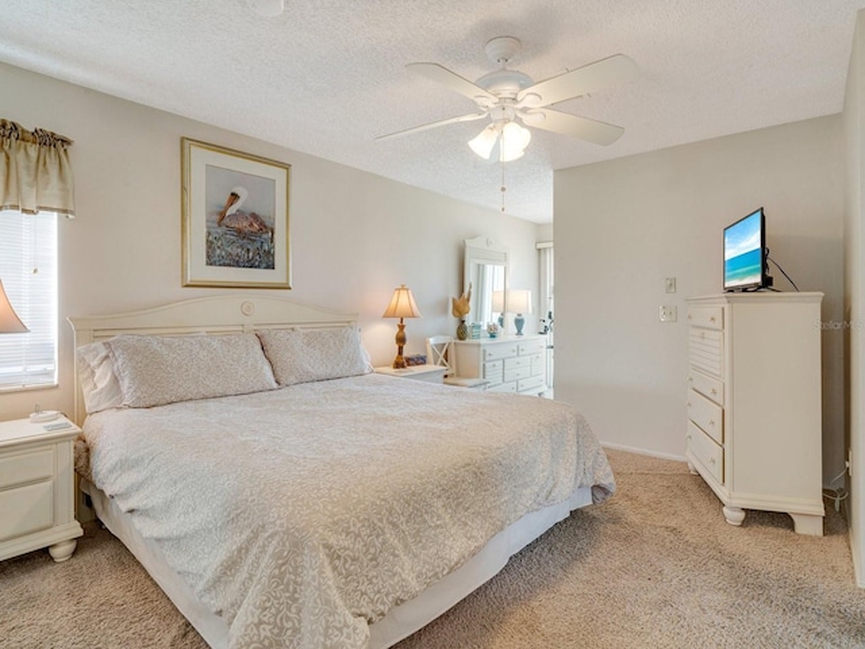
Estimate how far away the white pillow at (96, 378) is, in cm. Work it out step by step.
Edge pixels: (90, 343), (105, 410)
Actual span ≈ 35.9 cm
Span in pixels = √((105 - 90)² + (410 - 343)²) = 69 px
Focal length ≈ 460 px
Depth = focal length × actual span / span in pixels = 460 × 35.9 / 69 = 239.3 cm
